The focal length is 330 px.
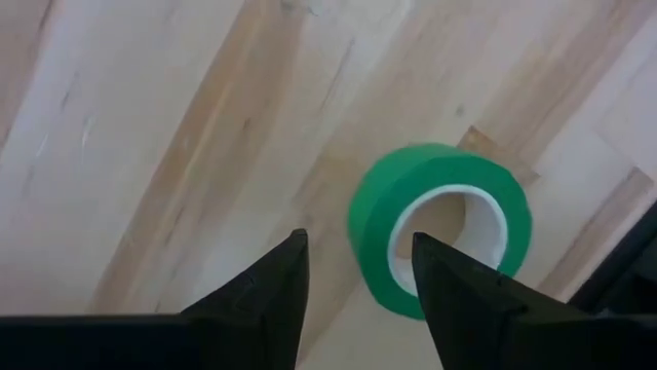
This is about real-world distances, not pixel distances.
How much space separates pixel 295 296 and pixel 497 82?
105 millimetres

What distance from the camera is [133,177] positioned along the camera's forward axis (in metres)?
0.11

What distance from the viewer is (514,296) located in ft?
0.21

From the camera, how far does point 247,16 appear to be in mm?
103

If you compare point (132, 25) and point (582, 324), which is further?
point (132, 25)

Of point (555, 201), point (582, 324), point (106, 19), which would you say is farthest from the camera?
point (555, 201)

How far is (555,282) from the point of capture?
0.16 metres

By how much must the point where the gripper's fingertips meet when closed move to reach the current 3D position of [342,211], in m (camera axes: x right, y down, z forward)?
(-0.006, -0.010, 0.020)

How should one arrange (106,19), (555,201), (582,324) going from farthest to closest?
(555,201) → (106,19) → (582,324)

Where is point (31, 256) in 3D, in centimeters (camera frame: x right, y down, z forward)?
(-10.6, 2.4, 11.6)

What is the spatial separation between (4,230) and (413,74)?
150 mm

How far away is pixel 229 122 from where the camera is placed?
11.2 centimetres

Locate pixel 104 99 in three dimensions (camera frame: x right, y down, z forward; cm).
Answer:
(-7.2, -2.8, 10.4)

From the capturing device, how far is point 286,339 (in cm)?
7.7

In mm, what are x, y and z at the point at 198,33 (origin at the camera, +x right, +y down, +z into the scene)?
(-41, -48, 103)

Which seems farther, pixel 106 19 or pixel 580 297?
pixel 580 297

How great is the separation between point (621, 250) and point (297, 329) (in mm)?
161

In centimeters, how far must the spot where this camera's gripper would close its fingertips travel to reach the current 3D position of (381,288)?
1.8

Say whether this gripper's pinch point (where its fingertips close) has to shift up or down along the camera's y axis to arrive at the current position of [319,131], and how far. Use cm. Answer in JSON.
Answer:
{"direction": "up", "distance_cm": 3.9}

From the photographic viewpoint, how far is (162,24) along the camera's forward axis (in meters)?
0.10

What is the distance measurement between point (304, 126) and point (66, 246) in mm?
95

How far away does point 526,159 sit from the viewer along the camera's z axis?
0.14 metres

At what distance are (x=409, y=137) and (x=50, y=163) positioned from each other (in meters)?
0.12

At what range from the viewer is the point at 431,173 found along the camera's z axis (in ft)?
0.35

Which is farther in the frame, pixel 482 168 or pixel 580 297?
pixel 580 297

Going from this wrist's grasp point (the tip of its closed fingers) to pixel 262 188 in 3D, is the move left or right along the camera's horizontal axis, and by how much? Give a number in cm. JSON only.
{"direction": "left", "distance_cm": 3.5}
